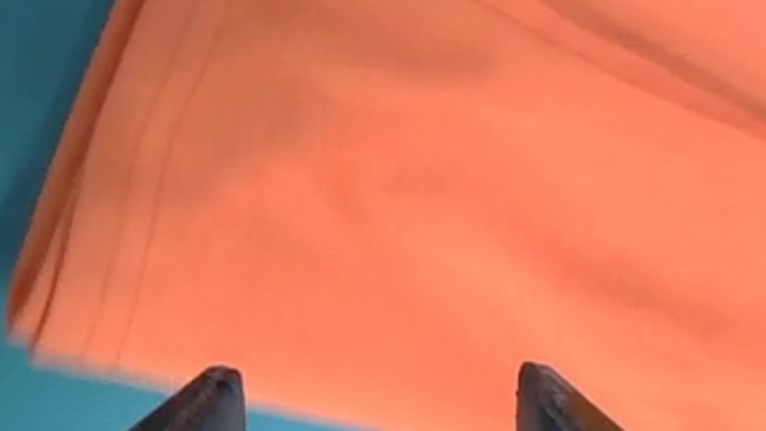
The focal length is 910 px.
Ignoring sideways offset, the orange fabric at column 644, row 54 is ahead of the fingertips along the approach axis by 9 centimetres.
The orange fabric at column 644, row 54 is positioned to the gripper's right.
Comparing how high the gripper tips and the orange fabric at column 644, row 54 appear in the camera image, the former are lower.
